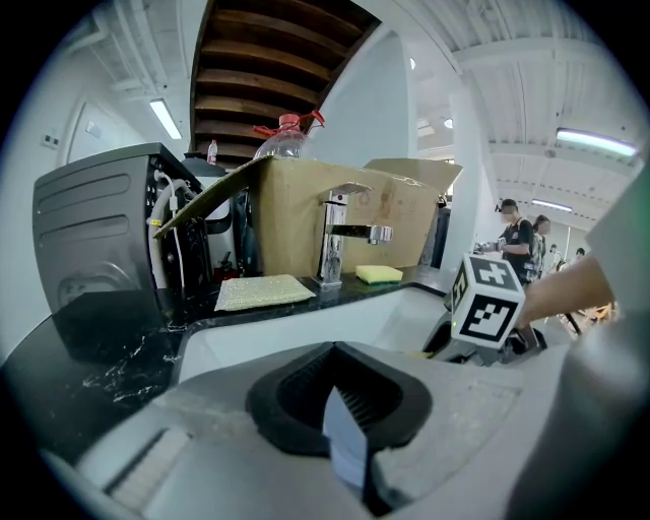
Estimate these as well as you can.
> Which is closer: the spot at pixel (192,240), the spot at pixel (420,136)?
Between the spot at pixel (192,240) and the spot at pixel (420,136), the one that comes first in depth is the spot at pixel (192,240).
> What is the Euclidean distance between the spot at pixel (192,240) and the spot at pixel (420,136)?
The Euclidean distance from the spot at pixel (192,240) to the spot at pixel (420,136) measures 6095 mm.
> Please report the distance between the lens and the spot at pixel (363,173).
Relative to the camera, the spot at pixel (363,173) sits at a depth of 292 mm.
